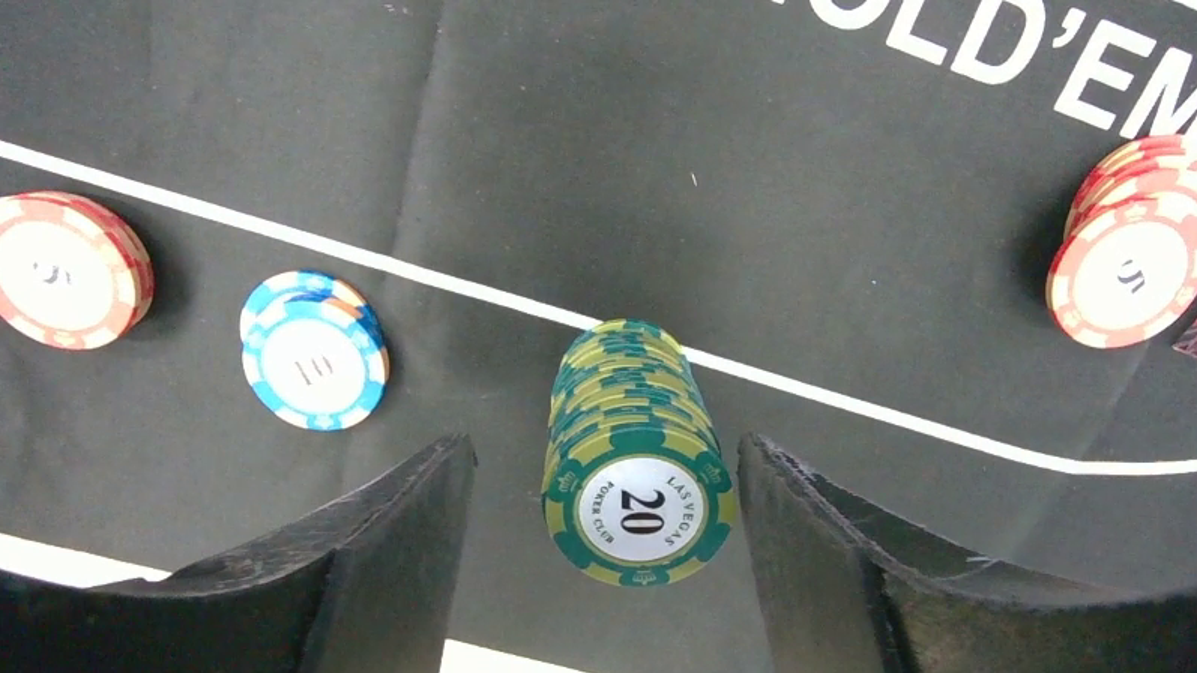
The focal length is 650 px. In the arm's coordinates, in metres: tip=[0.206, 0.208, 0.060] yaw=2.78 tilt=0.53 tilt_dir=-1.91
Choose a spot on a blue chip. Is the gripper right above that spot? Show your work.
Blue chip: at (316, 371)
Where the gripper would land: (601, 484)
Offset right in the image ~ -0.083 m
Offset up in the image ~ 0.015 m
Image right, in the arm's axes = (cos(yaw), sin(yaw)) = (cos(2.78), sin(2.78)) = (-0.935, 0.354)
Image up, in the arm's axes = (-sin(yaw), cos(yaw)) = (-0.354, -0.935)
Move = offset right * image right + offset up * image up = -0.083 * (-0.935, 0.354) + 0.015 * (-0.354, -0.935) = (0.072, -0.043) m
Target = tip + move = (0.206, 0.208) + (0.072, -0.043) = (0.278, 0.165) m
Distance to move = sqrt(0.072**2 + (-0.043)**2) = 0.084 m
Lined up (within 0.02 m)? 0.084 >= 0.02, so no
